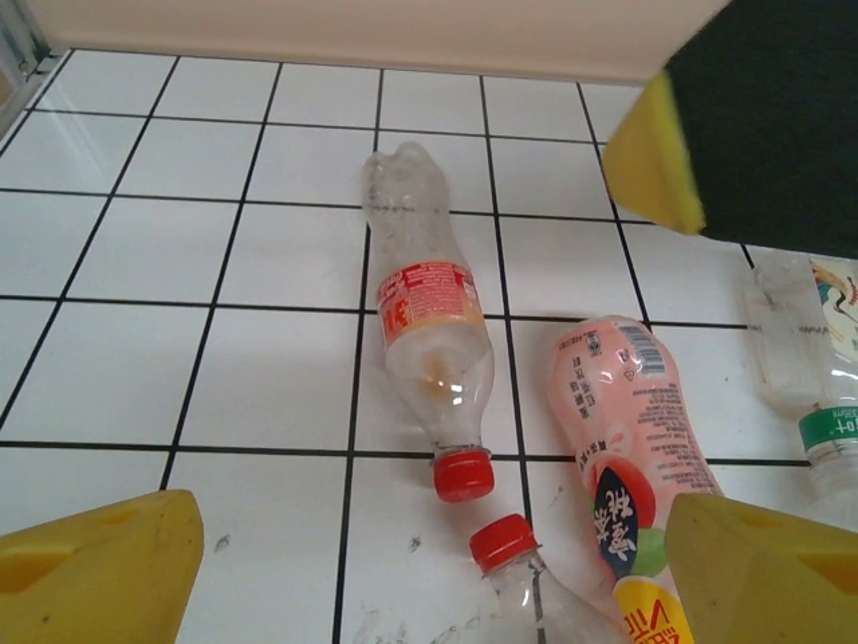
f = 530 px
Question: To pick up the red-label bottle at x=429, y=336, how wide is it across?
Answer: 5.7 centimetres

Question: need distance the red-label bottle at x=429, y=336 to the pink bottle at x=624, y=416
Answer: 10.7 centimetres

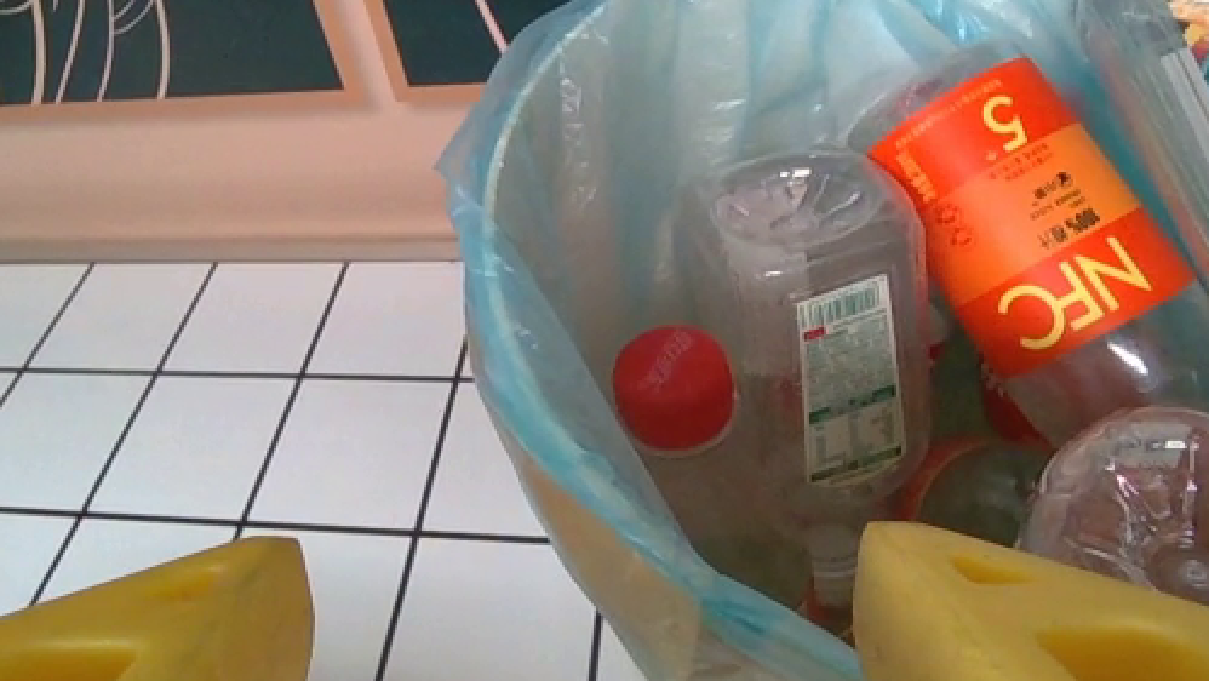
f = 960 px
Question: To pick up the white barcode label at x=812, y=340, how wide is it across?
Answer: 2.6 centimetres

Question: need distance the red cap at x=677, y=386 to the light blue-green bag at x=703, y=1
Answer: 11.9 centimetres

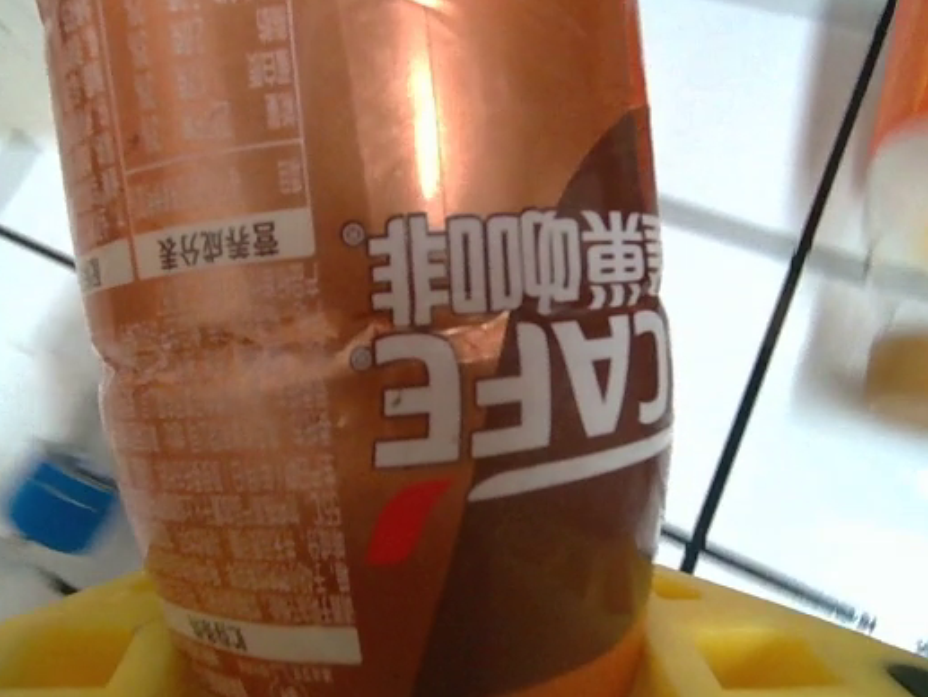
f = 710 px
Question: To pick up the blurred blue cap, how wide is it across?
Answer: 2.9 centimetres

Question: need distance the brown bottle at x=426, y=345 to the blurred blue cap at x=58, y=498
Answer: 18.4 centimetres

